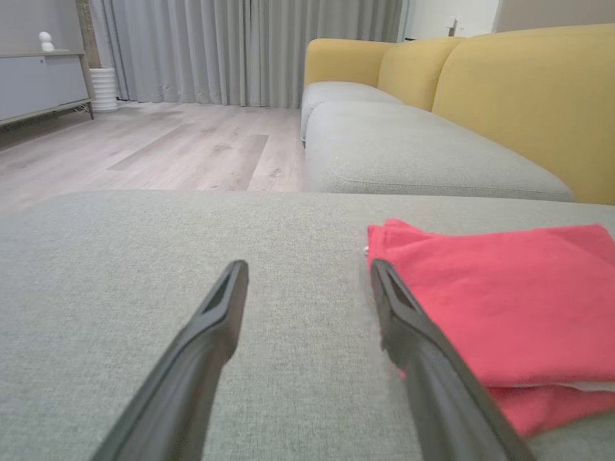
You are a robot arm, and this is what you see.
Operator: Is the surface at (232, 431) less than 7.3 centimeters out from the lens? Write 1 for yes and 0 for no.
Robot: 0
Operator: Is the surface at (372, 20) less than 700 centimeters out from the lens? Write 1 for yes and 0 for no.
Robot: 1
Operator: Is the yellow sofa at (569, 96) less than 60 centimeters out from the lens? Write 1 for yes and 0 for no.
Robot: 0
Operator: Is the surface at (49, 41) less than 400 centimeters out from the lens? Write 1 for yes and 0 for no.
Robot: 1
